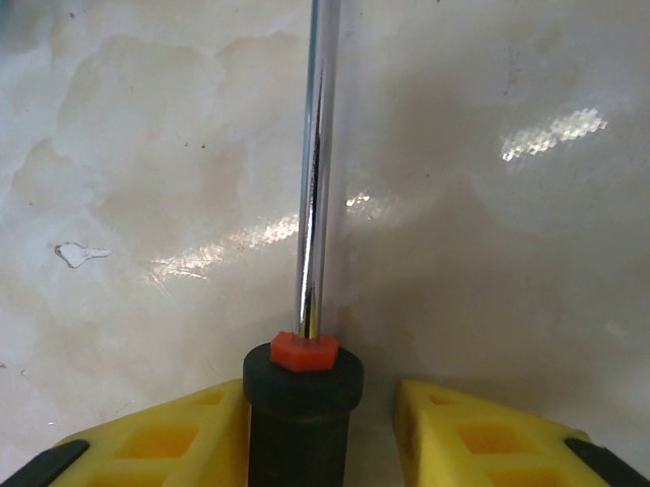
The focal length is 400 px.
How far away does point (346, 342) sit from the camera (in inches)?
3.62

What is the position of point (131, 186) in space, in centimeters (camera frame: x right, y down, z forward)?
(-4.8, -1.5, 9.8)

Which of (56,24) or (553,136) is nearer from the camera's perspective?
(553,136)

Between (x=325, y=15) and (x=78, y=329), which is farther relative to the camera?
(x=78, y=329)

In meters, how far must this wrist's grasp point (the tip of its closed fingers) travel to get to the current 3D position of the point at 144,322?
0.051

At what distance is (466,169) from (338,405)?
0.173 ft

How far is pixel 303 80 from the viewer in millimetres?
84

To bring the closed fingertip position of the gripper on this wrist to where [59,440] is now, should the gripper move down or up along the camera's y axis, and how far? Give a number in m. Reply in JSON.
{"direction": "down", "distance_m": 0.023}

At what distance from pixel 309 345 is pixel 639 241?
2.61 inches

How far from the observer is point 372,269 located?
87 mm

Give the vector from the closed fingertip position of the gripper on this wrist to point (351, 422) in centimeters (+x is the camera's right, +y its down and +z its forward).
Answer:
(0.6, 0.6, 0.2)

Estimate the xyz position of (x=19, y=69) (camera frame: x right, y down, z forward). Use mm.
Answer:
(-77, -45, 100)

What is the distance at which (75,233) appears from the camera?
0.344 ft

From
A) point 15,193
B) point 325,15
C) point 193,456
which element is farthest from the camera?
point 15,193

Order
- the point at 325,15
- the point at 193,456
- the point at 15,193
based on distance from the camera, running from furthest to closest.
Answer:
the point at 15,193 → the point at 325,15 → the point at 193,456

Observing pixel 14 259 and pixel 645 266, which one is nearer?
pixel 645 266

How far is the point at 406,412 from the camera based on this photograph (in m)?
0.084

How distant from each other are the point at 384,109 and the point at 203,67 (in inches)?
1.65

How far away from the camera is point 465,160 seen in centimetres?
7.9

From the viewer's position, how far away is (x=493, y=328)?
0.083 metres

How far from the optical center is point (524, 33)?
7.3 centimetres

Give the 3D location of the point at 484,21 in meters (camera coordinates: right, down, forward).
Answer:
(0.030, -0.043, 0.075)

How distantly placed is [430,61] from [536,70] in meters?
0.020

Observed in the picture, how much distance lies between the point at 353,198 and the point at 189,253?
43 millimetres

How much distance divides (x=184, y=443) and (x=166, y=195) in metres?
0.056

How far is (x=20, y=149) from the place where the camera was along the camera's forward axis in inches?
4.11

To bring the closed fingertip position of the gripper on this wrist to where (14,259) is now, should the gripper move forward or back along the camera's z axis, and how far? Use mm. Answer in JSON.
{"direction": "forward", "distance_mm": 18}
